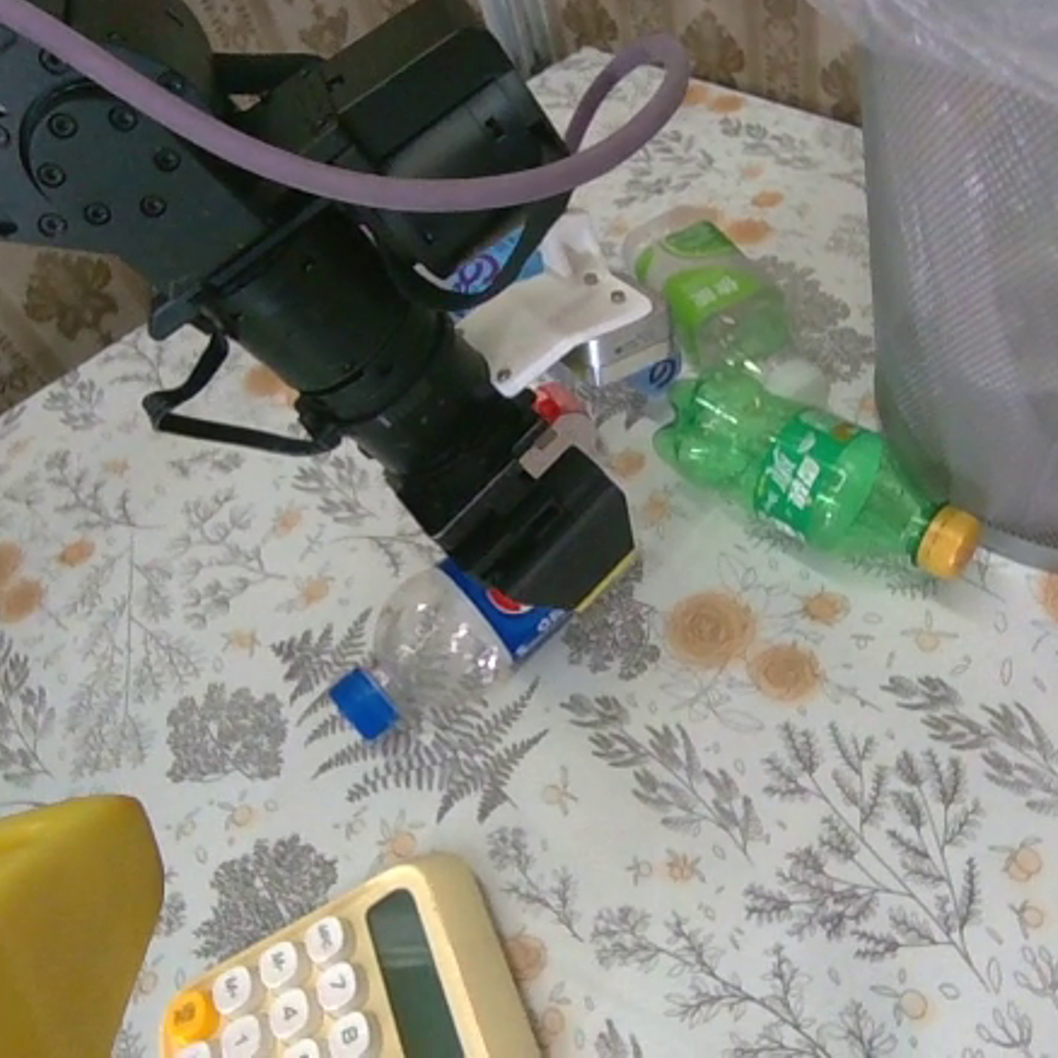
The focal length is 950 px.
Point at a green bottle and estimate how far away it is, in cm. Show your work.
Location: (805, 467)
Opposite edges: (673, 404), (971, 553)
Apparent span = sqrt((971 - 673)^2 + (553 - 404)^2) = 333 px
Physical span ≈ 15.8 cm
Distance from the camera = focal length * physical span / apparent span = 950 * 15.8 / 333 = 45.1 cm
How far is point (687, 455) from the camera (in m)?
0.472
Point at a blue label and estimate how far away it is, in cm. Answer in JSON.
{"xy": [525, 636], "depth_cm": 43.6}
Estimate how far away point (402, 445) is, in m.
0.338
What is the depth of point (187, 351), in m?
0.665
